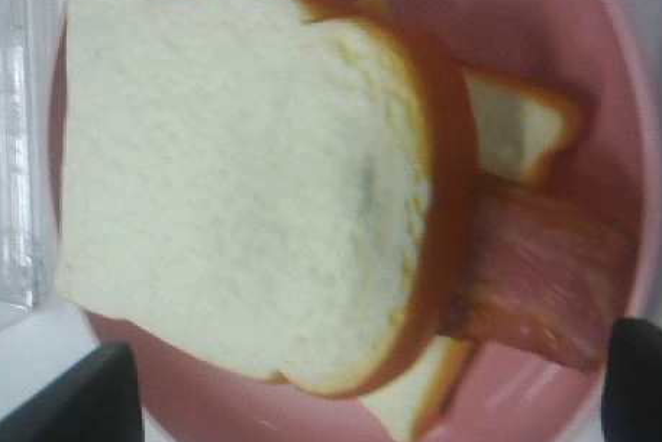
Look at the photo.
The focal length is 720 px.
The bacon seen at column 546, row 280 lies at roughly 18 cm from the camera.
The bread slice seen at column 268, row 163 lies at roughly 18 cm from the camera.
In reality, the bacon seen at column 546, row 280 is 4 cm wide.
